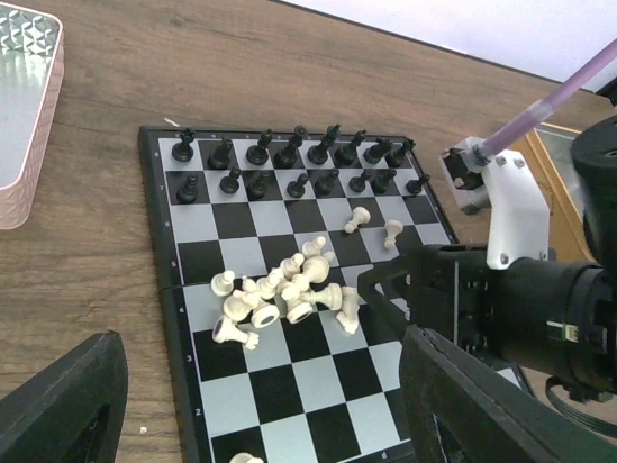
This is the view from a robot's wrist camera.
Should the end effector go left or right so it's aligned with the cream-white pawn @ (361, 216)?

right

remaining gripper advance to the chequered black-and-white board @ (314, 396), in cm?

~14 centimetres

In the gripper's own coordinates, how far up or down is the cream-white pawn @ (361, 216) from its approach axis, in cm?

10 centimetres down

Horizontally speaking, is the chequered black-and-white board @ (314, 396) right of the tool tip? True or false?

true

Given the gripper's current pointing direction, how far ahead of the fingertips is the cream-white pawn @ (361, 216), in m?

~0.26 metres

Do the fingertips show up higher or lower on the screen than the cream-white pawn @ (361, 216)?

lower

